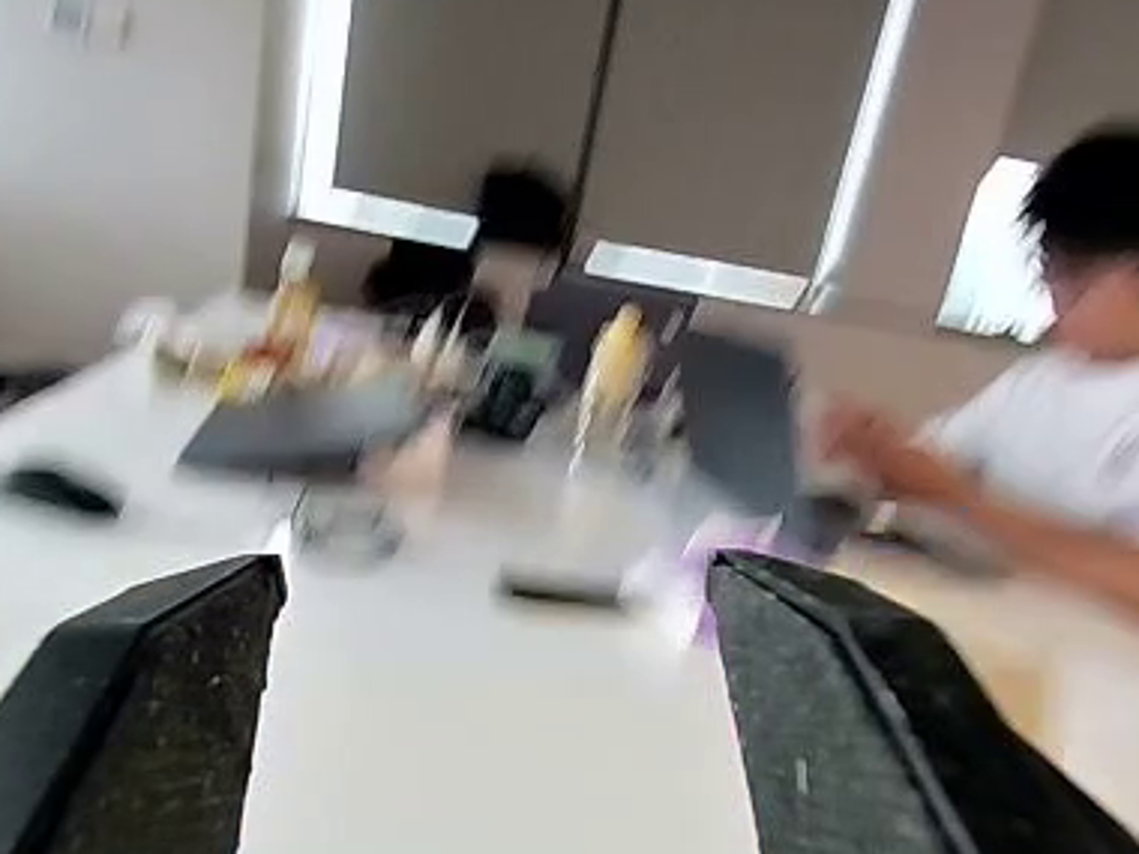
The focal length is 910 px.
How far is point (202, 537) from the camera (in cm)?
71.2
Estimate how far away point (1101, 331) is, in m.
1.053
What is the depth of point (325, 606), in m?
0.635
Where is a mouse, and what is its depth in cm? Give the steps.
Pixel: (43, 486)
Opposite edges: (0, 473), (122, 504)
Size in the image = sqrt((122 - 0)^2 + (504 - 473)^2) = 126 px
True size ≈ 9.2 cm
Depth = focal length * true size / size in the image = 910 * 9.2 / 126 = 66.4 cm
